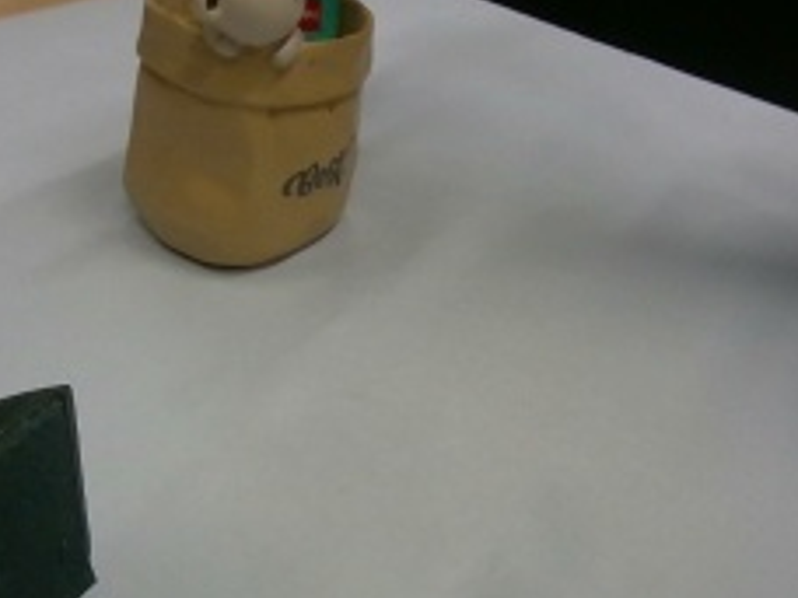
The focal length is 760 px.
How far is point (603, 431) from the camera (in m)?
0.241
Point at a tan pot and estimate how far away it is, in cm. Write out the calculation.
Position in the image: (239, 176)
Endpoints: (136, 111), (354, 141)
Size in the image = sqrt((354 - 136)^2 + (141 - 111)^2) = 220 px
True size: about 7.3 cm
Depth = focal length * true size / size in the image = 760 * 7.3 / 220 = 25.2 cm
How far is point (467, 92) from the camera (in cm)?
41.6
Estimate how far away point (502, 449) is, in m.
0.227
